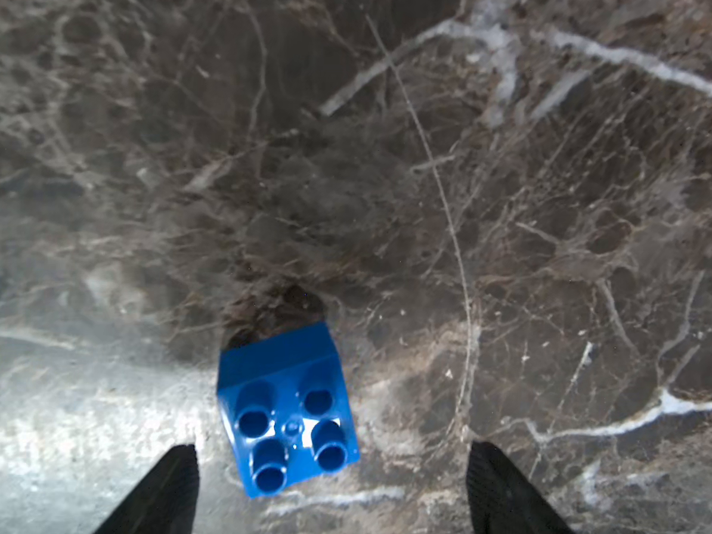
1. The small blue brick at (281,390): how wide? Tell me briefly.
Edge to edge, the small blue brick at (281,390) spans 1.2 inches.
2. Estimate how far from the lens the small blue brick at (281,390) is. Tell me briefly.
In this image, the depth of the small blue brick at (281,390) is roughly 4.0 inches.
